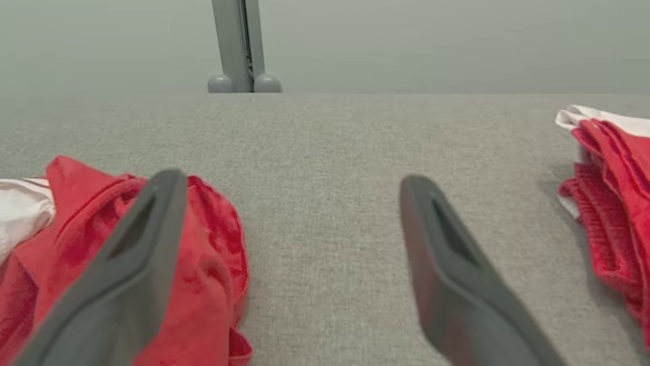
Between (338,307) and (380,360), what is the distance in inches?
1.35

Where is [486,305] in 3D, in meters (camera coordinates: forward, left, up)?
(0.078, -0.023, -0.017)

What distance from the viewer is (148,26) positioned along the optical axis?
29.01 inches

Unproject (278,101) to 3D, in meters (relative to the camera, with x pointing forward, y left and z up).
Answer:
(0.459, 0.041, 0.071)

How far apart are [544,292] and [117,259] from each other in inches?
9.50

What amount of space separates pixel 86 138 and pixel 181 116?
0.251 feet

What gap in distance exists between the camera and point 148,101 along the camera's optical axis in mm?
473

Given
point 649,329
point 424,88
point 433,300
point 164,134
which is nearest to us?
point 433,300

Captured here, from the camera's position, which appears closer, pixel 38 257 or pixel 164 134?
pixel 38 257

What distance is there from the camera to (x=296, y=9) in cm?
70.2

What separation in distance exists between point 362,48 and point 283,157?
0.40m

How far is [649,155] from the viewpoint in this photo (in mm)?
303

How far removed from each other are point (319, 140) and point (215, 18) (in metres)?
0.41

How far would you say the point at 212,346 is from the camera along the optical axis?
0.674 ft

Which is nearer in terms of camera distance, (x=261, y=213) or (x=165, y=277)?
(x=165, y=277)

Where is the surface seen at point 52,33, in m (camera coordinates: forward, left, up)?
(0.759, 0.400, 0.220)

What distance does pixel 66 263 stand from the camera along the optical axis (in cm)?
19.2

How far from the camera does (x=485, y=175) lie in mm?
351

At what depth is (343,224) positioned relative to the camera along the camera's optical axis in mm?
315

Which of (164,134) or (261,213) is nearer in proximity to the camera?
(261,213)

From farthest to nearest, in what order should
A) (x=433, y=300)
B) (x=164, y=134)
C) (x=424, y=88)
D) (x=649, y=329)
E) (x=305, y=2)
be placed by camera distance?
1. (x=424, y=88)
2. (x=305, y=2)
3. (x=164, y=134)
4. (x=649, y=329)
5. (x=433, y=300)

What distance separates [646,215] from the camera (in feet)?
0.82

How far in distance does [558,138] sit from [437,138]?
84mm
